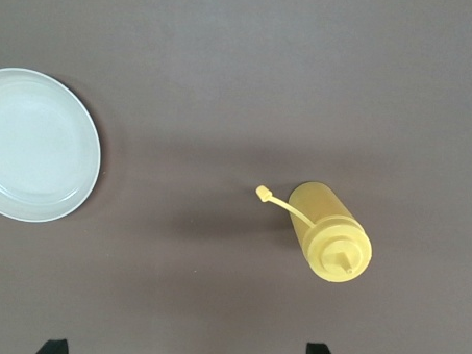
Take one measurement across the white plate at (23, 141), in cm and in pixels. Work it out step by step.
True size ≈ 19.7 cm
Opposite edges: (25, 70), (25, 220)
Apparent size = 220 − 70 = 150 px
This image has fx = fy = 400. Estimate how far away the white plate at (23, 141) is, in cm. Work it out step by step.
Depth = focal length × true size / apparent size = 400 × 19.7 / 150 = 52.5 cm
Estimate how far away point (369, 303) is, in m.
0.584
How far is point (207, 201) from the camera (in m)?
0.549
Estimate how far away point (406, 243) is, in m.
0.553
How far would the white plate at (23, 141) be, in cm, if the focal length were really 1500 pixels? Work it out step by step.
Depth = focal length × true size / apparent size = 1500 × 19.7 / 150 = 197.0 cm
